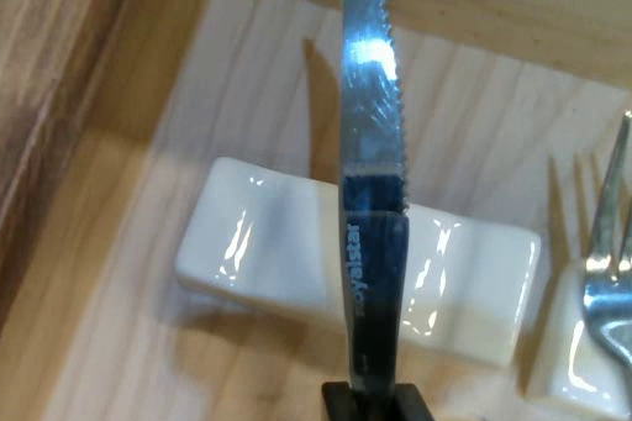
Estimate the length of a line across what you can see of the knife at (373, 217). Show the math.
Physical size ≈ 1.3 cm
Edge pixels: (340, 217), (406, 217)
Size in pixels = 406 − 340 = 66 px
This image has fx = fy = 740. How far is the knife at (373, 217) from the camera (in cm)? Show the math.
Distance from the camera = focal length × physical size / size in pixels = 740 × 1.3 / 66 = 14.6 cm
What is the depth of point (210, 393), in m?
0.25
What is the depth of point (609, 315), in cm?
20.3
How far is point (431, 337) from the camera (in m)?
0.22
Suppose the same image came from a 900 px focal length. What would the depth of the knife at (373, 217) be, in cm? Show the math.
Distance from the camera = focal length × physical size / size in pixels = 900 × 1.3 / 66 = 17.7 cm
